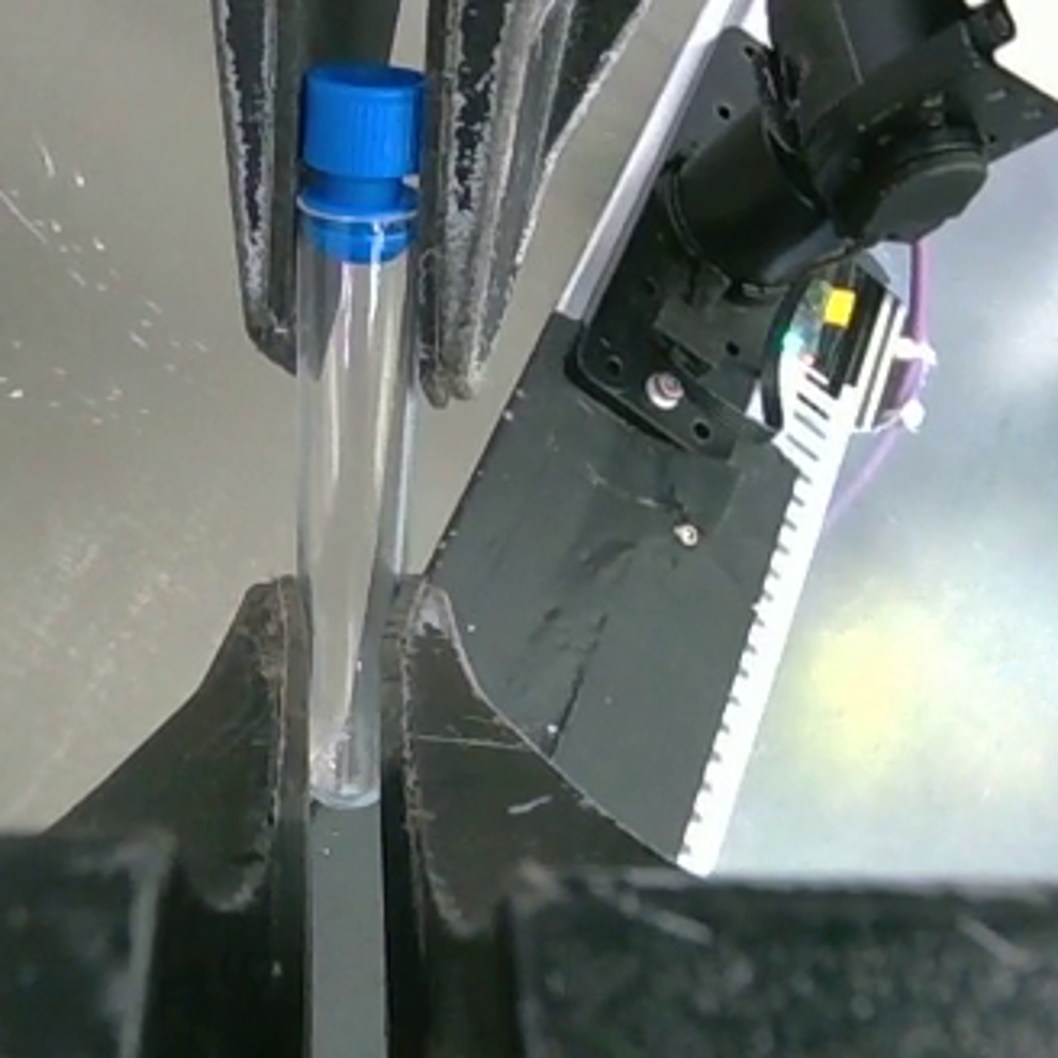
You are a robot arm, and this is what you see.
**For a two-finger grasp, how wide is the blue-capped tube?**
0.4 in.

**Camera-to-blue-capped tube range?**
4.4 in.

